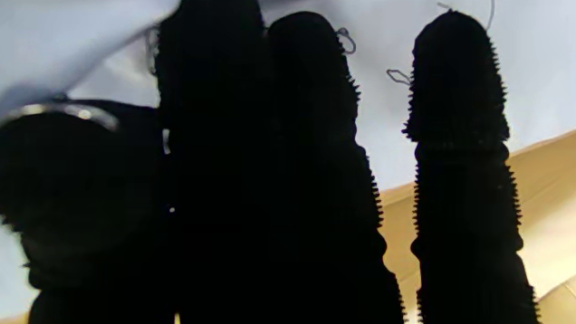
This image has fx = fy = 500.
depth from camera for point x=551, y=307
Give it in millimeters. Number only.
472
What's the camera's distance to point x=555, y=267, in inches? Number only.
19.3
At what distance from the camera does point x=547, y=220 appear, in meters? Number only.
0.514
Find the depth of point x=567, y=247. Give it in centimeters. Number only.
50.1
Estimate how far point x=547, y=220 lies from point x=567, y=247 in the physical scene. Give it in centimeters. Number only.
3.3
